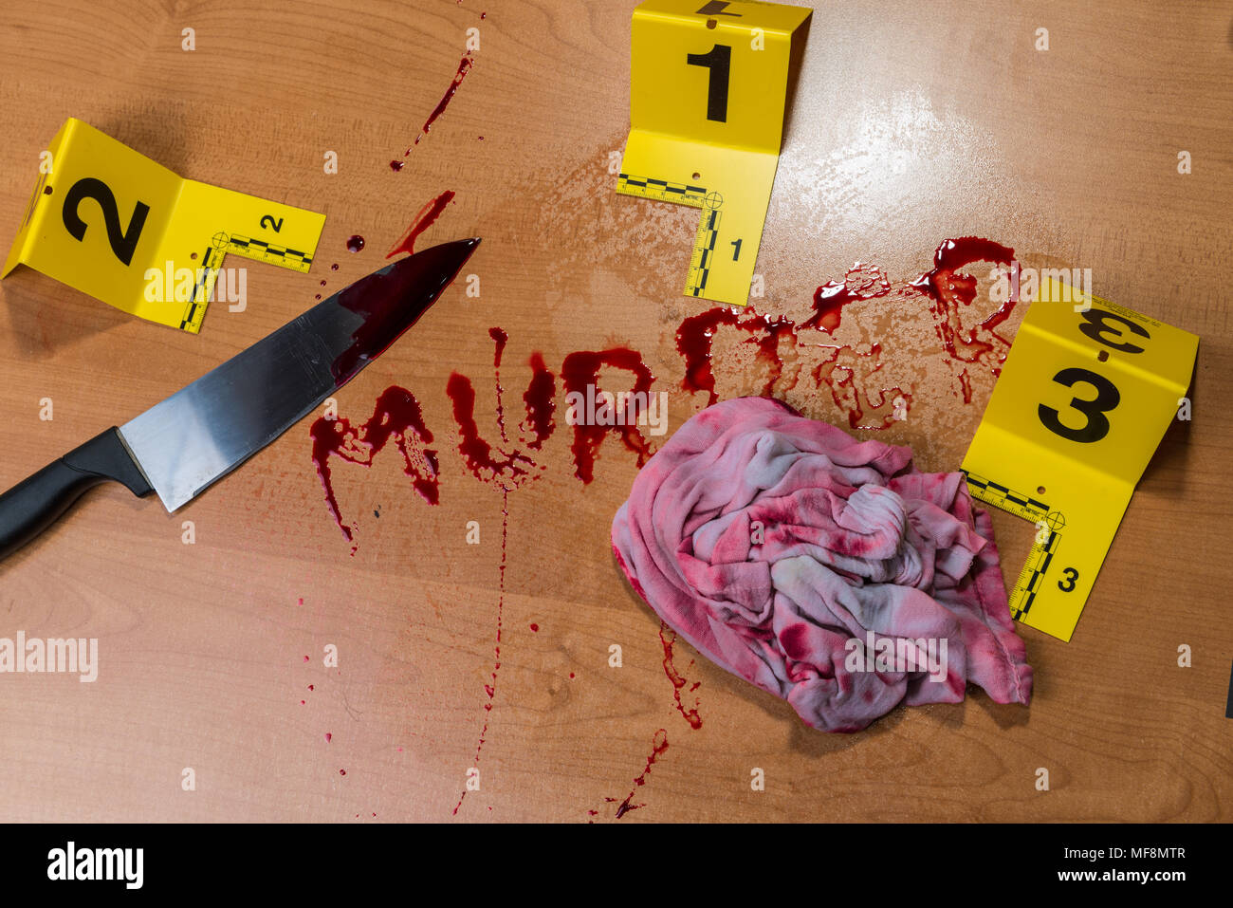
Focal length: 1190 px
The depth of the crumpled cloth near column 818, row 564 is 56.2 cm.
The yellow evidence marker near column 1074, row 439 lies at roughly 58.1 cm from the camera.
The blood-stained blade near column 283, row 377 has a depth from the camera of 60.6 cm.
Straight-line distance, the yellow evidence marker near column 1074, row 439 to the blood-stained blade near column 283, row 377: 39.6 cm.
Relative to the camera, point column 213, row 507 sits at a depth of 61.4 cm.
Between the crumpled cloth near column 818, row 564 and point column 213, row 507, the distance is 30.9 cm.
